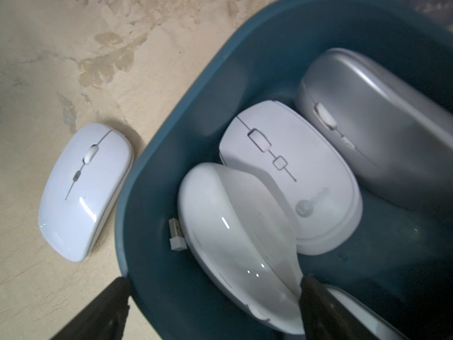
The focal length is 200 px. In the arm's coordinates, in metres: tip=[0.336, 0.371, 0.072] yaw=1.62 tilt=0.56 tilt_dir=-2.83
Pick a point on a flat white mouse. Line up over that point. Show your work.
Flat white mouse: pixel (291, 172)
Going straight down, the gripper lands at: (220, 280)
Error right in the picture ≈ 0.040 m
Error up in the picture ≈ 0.054 m
Picture right, in the arm's axes = (cos(yaw), sin(yaw)) = (cos(1.62), sin(1.62)) = (-0.049, 0.999)
Picture up, in the arm's axes = (-sin(yaw), cos(yaw)) = (-0.999, -0.049)
Move = error right × picture right + error up × picture up = 0.040 × (-0.049, 0.999) + 0.054 × (-0.999, -0.049) = (-0.056, 0.037) m
New position = tip + move = (0.336, 0.371) + (-0.056, 0.037) = (0.280, 0.408) m
Length of the move = √((-0.056)² + 0.037²) = 0.067 m
Lined up already (within 0.02 m)? 0.067 ≥ 0.02, so no
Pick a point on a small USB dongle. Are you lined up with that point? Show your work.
Small USB dongle: pixel (176, 235)
Going straight down, the gripper lands at: (220, 280)
Error right in the picture ≈ -0.029 m
Error up in the picture ≈ 0.018 m
Picture right, in the arm's axes = (cos(yaw), sin(yaw)) = (cos(1.62), sin(1.62)) = (-0.049, 0.999)
Picture up, in the arm's axes = (-sin(yaw), cos(yaw)) = (-0.999, -0.049)
Move = error right × picture right + error up × picture up = -0.029 × (-0.049, 0.999) + 0.018 × (-0.999, -0.049) = (-0.017, -0.030) m
New position = tip + move = (0.336, 0.371) + (-0.017, -0.030) = (0.319, 0.341) m
Length of the move = √((-0.017)² + (-0.030)²) = 0.034 m
Lined up (within 0.02 m)? 0.034 ≥ 0.02, so no
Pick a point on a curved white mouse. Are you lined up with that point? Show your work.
Curved white mouse: pixel (235, 234)
Going straight down, the gripper lands at: (220, 280)
Error right in the picture ≈ 0.009 m
Error up in the picture ≈ 0.024 m
Picture right, in the arm's axes = (cos(yaw), sin(yaw)) = (cos(1.62), sin(1.62)) = (-0.049, 0.999)
Picture up, in the arm's axes = (-sin(yaw), cos(yaw)) = (-0.999, -0.049)
Move = error right × picture right + error up × picture up = 0.009 × (-0.049, 0.999) + 0.024 × (-0.999, -0.049) = (-0.024, 0.008) m
New position = tip + move = (0.336, 0.371) + (-0.024, 0.008) = (0.312, 0.379) m
Length of the move = √((-0.024)² + 0.008²) = 0.025 m
Lined up (within 0.02 m)? 0.025 ≥ 0.02, so no
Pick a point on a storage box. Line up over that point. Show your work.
Storage box: pixel (157, 153)
Going straight down, the gripper lands at: (220, 280)
Error right in the picture ≈ -0.030 m
Error up in the picture ≈ 0.061 m
Picture right, in the arm's axes = (cos(yaw), sin(yaw)) = (cos(1.62), sin(1.62)) = (-0.049, 0.999)
Picture up, in the arm's axes = (-sin(yaw), cos(yaw)) = (-0.999, -0.049)
Move = error right × picture right + error up × picture up = -0.030 × (-0.049, 0.999) + 0.061 × (-0.999, -0.049) = (-0.059, -0.033) m
New position = tip + move = (0.336, 0.371) + (-0.059, -0.033) = (0.277, 0.338) m
Length of the move = √((-0.059)² + (-0.033)²) = 0.068 m
Lined up already (within 0.02 m)? 0.068 ≥ 0.02, so no
